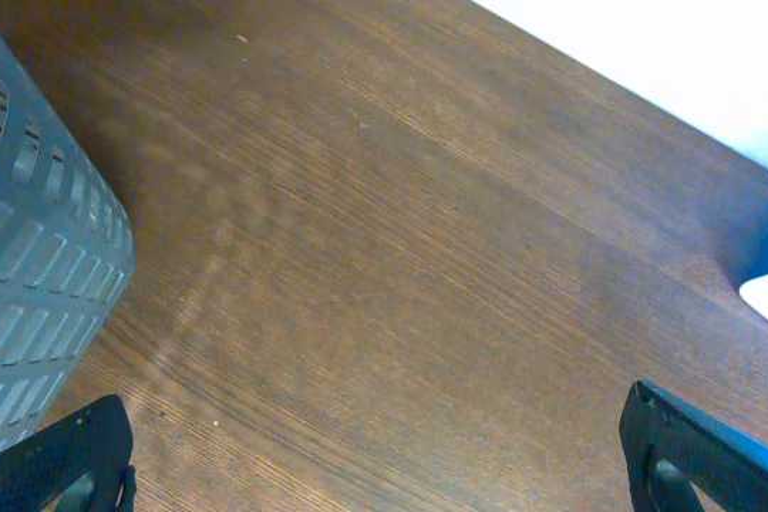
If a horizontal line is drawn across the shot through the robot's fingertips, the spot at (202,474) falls below it.
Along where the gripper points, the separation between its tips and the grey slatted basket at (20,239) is 3.7 inches.
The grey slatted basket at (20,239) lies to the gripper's left.
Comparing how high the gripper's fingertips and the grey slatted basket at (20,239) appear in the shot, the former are lower.
